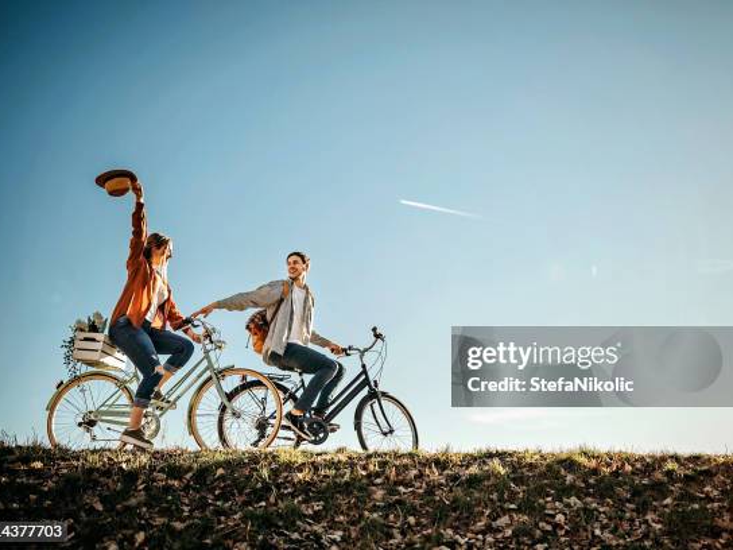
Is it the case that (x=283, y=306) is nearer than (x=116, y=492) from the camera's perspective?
No

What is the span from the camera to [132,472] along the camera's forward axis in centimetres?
844

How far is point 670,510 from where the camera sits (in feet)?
26.6

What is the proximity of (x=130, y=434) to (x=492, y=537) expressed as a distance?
496 cm

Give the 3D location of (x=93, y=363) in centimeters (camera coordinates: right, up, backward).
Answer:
(-385, -125, -964)

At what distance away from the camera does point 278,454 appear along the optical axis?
9231mm

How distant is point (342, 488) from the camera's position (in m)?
8.42

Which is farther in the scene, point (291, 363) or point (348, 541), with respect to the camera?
point (291, 363)

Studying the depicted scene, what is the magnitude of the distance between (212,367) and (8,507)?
10.0ft

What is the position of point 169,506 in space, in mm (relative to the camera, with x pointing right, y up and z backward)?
(-2270, -2659, -7849)

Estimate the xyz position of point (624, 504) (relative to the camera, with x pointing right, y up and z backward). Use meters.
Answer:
(3.17, -2.82, -8.29)

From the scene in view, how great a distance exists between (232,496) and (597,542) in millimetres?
4246

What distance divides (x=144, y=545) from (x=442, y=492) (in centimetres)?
351

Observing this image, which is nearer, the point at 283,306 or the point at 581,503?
the point at 581,503

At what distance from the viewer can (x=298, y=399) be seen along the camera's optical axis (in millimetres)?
9751

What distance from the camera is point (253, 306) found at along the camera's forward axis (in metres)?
9.89

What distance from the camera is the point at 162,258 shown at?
9.63 m

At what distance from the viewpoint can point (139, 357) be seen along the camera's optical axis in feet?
30.1

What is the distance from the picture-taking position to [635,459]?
973cm

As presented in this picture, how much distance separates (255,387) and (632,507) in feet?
17.2

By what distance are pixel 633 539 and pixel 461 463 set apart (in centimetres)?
251
